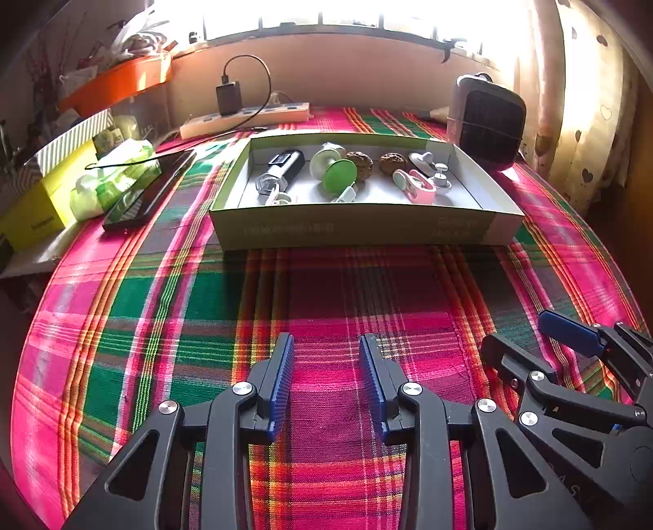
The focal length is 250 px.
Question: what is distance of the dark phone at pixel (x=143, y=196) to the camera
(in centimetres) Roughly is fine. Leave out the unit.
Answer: 25

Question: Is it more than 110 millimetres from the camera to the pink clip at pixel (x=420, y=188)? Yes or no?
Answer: yes

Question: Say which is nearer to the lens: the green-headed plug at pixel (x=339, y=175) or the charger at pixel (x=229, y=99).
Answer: green-headed plug

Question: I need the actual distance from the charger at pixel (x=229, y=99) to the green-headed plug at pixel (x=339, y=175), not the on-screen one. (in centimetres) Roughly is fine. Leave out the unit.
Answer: 35

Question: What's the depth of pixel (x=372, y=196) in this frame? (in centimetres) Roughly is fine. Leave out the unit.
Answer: 22

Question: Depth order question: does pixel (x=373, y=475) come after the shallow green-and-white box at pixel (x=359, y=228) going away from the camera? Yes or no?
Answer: no

